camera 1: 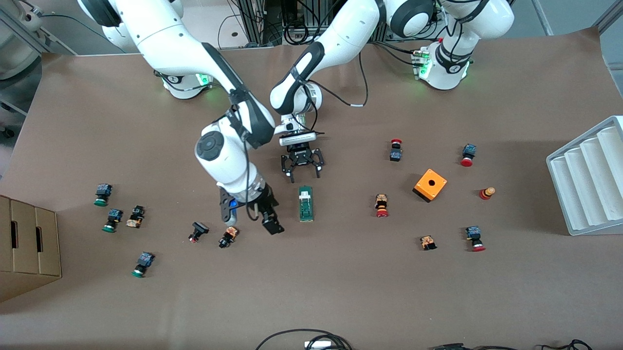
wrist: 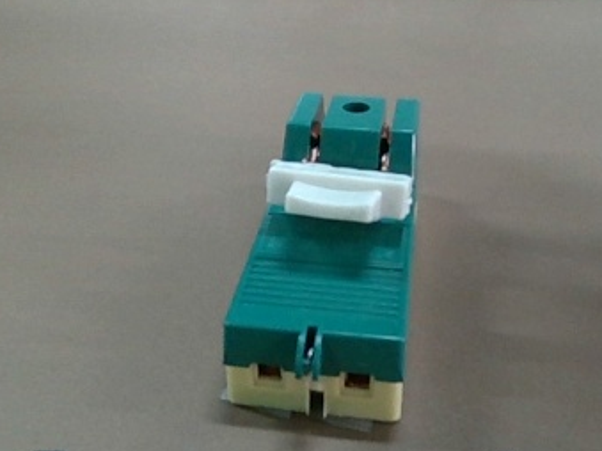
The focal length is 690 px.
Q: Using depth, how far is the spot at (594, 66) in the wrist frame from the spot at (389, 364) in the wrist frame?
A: 305 mm.
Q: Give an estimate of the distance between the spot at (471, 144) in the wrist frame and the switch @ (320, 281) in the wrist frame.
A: 159 mm.
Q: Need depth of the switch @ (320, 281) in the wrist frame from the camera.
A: 174 mm.
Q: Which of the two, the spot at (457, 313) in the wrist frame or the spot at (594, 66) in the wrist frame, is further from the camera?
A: The spot at (594, 66) in the wrist frame.
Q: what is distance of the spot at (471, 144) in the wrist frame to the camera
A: 307 mm.
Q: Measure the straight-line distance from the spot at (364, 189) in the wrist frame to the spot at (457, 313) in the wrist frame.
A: 54 mm.
